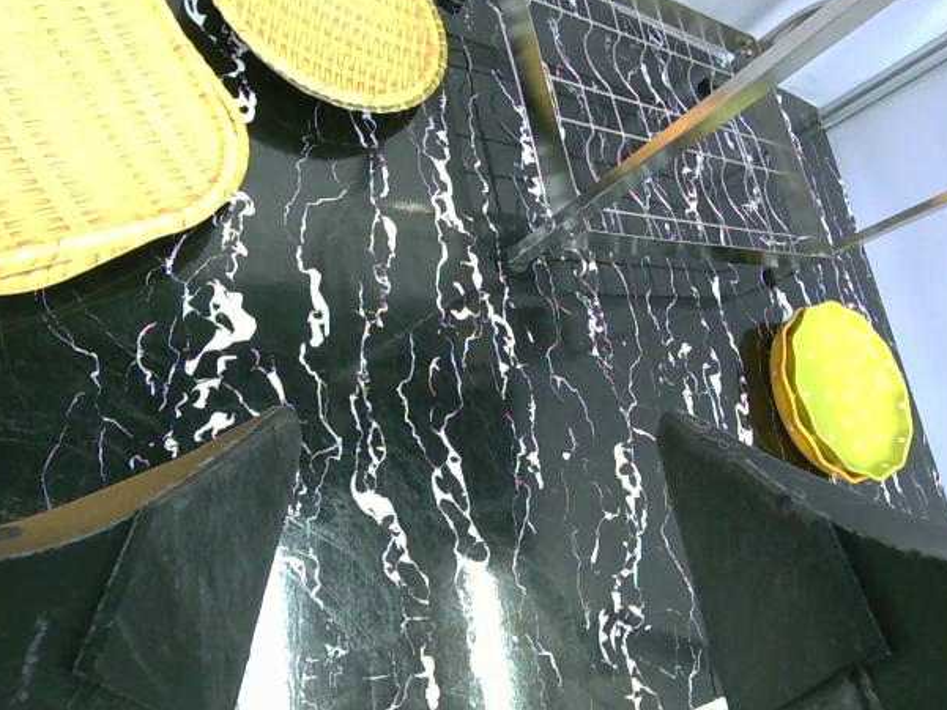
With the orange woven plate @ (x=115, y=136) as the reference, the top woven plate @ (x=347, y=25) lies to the right in the picture.
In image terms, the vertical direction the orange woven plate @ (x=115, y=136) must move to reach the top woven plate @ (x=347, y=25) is up.
